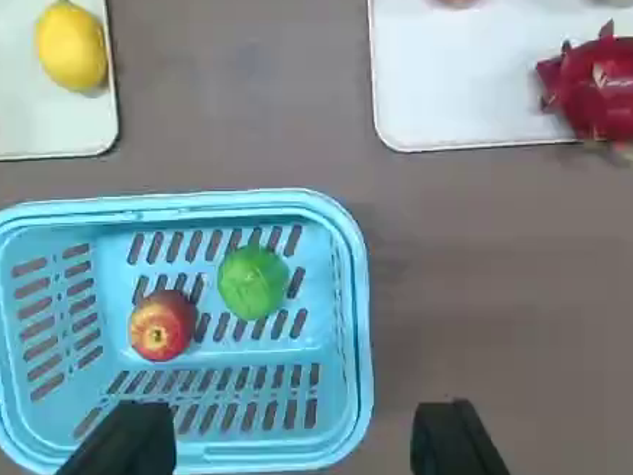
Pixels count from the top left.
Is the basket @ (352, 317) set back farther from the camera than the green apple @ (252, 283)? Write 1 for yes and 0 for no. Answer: 0
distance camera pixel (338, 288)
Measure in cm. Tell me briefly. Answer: Looking through the camera, pixel (338, 288) is about 54.5 cm away.
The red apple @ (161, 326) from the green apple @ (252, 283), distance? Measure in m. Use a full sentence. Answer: The green apple @ (252, 283) lies at a distance from the red apple @ (161, 326) of about 0.107 m.
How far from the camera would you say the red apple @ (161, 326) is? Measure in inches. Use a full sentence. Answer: The estimated depth of the red apple @ (161, 326) from the camera is 22.7 in.
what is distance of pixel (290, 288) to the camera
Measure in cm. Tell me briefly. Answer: The distance from the camera to pixel (290, 288) is 62.4 cm.
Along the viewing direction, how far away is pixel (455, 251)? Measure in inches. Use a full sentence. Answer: Relative to the camera, pixel (455, 251) sits at a depth of 23.9 in.
